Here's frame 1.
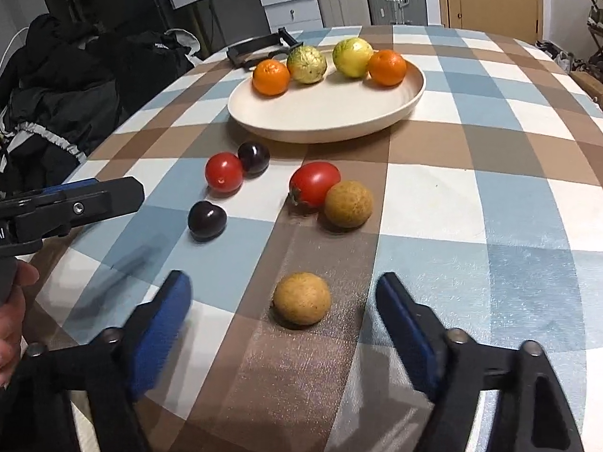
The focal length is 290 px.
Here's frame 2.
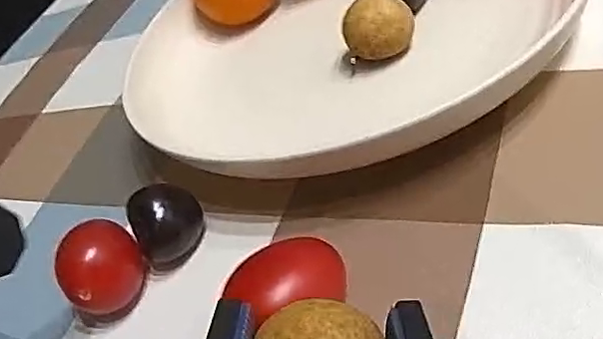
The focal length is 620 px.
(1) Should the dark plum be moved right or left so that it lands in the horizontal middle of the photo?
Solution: right
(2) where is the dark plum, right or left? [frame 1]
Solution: left
